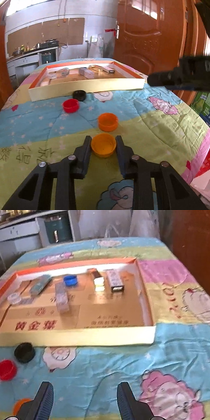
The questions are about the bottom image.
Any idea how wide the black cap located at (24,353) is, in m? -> 0.032 meters.
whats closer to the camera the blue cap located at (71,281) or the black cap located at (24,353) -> The black cap.
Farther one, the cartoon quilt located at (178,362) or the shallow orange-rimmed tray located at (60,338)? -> The shallow orange-rimmed tray.
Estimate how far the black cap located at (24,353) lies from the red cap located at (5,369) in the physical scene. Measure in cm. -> 3.7 centimeters.
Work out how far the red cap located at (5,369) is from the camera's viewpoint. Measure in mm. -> 234 millimeters.
